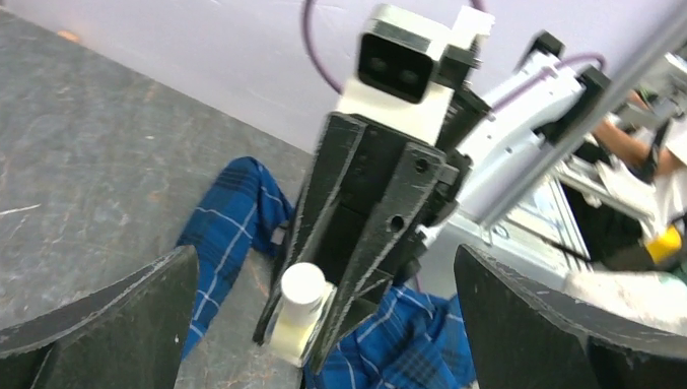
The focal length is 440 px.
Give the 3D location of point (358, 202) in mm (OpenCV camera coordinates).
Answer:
(8, 5, 250)

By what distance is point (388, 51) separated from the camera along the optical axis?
0.224 meters

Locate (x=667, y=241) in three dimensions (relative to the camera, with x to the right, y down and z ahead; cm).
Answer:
(191.3, 27.8, 261.8)

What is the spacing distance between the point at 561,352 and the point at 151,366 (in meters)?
0.093

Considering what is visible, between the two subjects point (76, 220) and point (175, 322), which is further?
point (76, 220)

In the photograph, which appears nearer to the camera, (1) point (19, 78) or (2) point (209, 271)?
(2) point (209, 271)

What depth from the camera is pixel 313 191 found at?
0.746 feet

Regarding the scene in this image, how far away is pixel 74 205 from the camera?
0.534m

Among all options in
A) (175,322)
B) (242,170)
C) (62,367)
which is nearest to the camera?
(62,367)

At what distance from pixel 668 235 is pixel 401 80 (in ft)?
9.986

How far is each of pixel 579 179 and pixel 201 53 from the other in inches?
43.11

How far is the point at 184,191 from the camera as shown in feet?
2.065

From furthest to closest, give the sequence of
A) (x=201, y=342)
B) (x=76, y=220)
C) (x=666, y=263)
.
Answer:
(x=666, y=263), (x=76, y=220), (x=201, y=342)

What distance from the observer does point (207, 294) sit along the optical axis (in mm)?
480

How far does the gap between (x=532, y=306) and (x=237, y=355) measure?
46.1 cm

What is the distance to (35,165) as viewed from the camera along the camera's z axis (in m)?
0.548

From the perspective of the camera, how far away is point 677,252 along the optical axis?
9.165 ft

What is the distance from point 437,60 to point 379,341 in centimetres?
41.3

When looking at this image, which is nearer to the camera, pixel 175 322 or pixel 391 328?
pixel 175 322

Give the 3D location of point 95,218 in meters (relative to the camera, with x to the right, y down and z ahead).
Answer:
(-0.309, 0.031, 0.535)

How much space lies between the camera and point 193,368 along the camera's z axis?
1.517 ft

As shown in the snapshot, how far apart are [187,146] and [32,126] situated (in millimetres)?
208

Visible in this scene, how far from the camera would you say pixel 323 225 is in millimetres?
226
